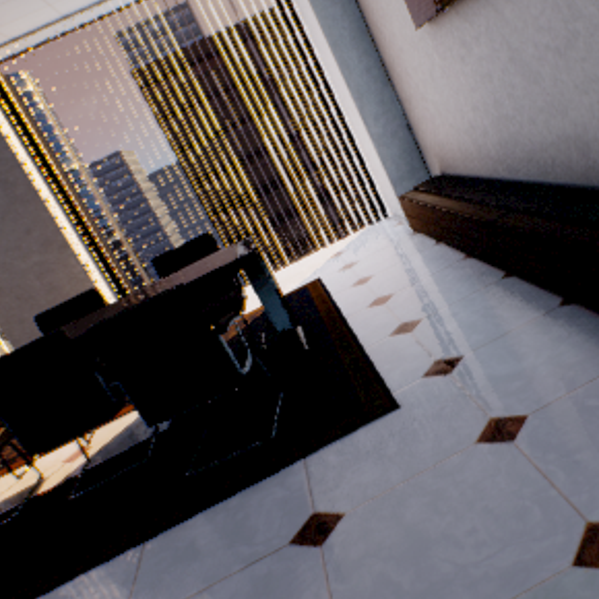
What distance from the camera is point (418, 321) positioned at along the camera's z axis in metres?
3.79

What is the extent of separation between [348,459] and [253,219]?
6139cm

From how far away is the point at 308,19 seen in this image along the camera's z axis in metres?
6.40

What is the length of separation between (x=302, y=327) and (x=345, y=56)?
2.78 m

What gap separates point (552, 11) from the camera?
2.87 m

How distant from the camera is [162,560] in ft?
8.87

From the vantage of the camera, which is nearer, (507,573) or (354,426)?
(507,573)

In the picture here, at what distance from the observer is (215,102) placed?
200ft

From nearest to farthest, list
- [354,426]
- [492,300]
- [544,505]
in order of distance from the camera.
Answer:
[544,505]
[354,426]
[492,300]

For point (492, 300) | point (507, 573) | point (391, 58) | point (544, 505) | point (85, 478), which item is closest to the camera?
point (507, 573)

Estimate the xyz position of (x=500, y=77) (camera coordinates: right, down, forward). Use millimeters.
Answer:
(1193, -1294, 3733)

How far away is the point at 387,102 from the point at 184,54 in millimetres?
58235

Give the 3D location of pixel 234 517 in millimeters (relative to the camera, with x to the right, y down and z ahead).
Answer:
(-240, 884, 2733)

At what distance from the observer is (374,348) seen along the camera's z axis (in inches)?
147

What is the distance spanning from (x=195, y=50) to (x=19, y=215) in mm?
57657

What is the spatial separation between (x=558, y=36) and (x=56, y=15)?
482cm

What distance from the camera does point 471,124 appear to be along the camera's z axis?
4.58 meters

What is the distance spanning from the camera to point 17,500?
4.30 m

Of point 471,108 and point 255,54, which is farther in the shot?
point 255,54

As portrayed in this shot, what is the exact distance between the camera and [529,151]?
382cm

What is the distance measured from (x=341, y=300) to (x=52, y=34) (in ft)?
13.2

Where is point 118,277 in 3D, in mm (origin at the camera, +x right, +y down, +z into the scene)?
(-1831, -226, 7311)

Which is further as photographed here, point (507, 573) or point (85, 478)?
point (85, 478)
